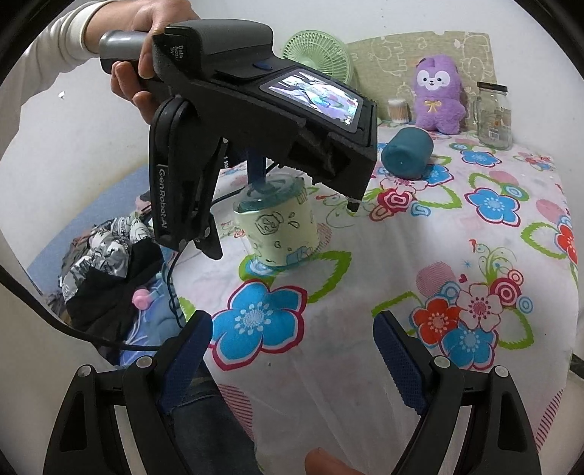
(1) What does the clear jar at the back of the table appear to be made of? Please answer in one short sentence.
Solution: The jar appears to be made of glass.
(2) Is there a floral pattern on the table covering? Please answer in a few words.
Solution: Yes, there is.
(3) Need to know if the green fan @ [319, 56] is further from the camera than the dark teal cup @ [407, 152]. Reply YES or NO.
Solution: YES
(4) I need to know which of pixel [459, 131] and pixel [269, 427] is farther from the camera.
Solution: pixel [459, 131]
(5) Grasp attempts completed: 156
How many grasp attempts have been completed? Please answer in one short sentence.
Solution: A total of 156 grasp attempts have been completed.
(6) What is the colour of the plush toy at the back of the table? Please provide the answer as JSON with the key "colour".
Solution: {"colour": "purple"}
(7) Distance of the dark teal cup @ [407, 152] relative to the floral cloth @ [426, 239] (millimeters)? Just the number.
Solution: 139
